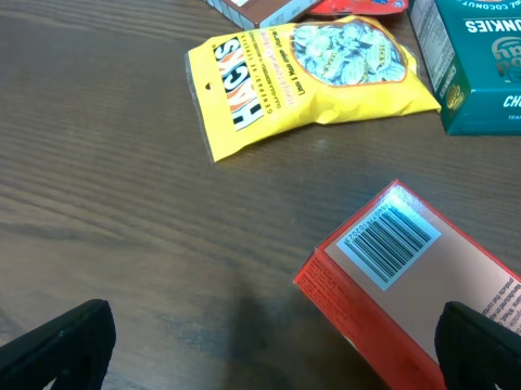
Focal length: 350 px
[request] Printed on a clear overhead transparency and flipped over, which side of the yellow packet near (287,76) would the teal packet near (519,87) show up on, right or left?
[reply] Left
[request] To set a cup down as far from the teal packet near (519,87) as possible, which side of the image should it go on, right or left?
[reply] Left
